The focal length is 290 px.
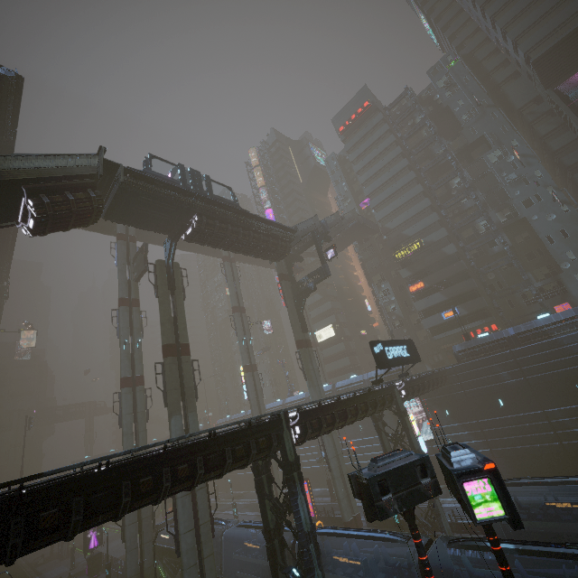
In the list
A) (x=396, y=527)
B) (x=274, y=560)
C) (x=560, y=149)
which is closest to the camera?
(x=274, y=560)

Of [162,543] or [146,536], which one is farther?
[162,543]

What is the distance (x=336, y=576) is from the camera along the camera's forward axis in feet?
50.5

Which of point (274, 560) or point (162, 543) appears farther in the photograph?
point (162, 543)

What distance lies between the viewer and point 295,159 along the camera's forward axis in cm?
7950

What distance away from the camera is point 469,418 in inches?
1270

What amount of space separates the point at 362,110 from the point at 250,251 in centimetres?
4512

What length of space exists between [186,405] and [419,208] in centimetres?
4524

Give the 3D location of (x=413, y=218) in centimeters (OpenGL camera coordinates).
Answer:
(2108, 1204, -4906)

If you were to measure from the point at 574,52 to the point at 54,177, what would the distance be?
5852 centimetres

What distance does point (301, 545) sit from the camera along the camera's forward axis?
1344cm

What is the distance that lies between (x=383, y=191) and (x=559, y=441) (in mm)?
42081

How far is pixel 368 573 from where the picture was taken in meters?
14.8

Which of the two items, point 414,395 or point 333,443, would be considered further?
point 333,443

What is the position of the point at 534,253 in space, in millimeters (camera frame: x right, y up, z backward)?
(36509, 5312, -43031)

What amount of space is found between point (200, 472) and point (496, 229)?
47.4 metres

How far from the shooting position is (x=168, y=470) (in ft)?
35.0

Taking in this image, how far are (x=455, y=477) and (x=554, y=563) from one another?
1350cm

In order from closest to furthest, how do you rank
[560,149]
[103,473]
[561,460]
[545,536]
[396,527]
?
[103,473], [545,536], [396,527], [561,460], [560,149]

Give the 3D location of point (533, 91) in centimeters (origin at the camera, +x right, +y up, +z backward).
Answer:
(3606, 2913, -4266)

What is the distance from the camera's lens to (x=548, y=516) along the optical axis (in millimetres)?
15328

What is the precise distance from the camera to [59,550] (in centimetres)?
4534

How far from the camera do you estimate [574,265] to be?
3656 cm
